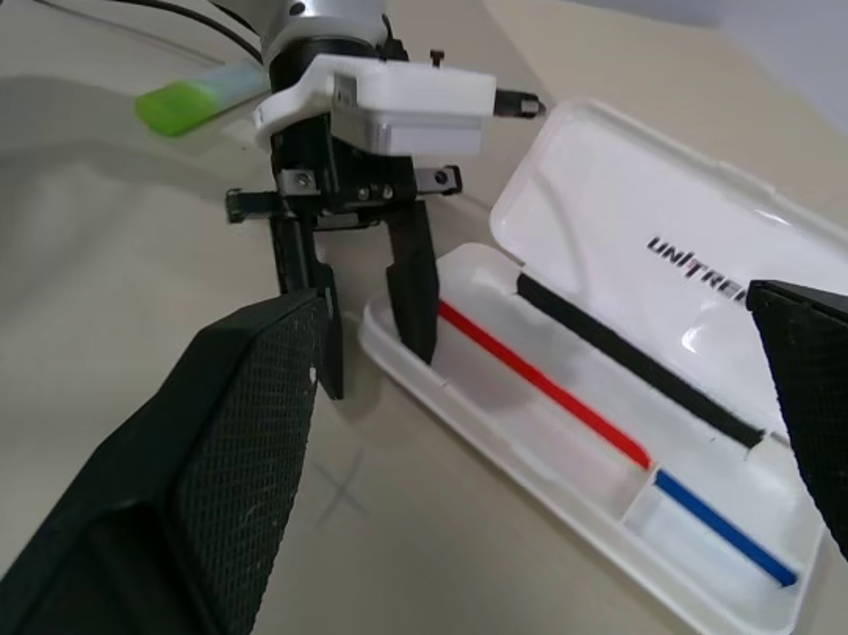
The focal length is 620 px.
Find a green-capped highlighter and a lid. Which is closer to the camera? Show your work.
Green-capped highlighter: pixel (176, 108), depth ≈ 33.4 cm
Lid: pixel (648, 233), depth ≈ 30.3 cm
Depths: 30.3 < 33.4
Answer: lid
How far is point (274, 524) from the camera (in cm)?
7.6
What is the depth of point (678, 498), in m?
0.249
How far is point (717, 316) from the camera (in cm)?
29.1
